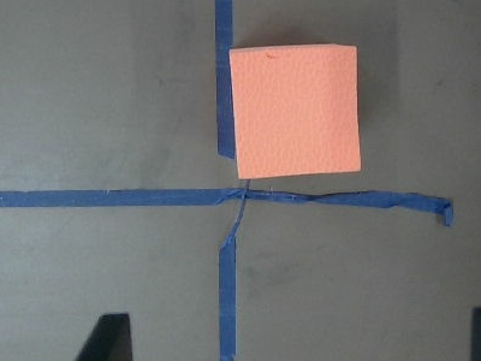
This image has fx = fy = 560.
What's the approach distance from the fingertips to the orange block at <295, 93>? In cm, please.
~10.7 cm
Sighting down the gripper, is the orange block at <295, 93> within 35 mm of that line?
No
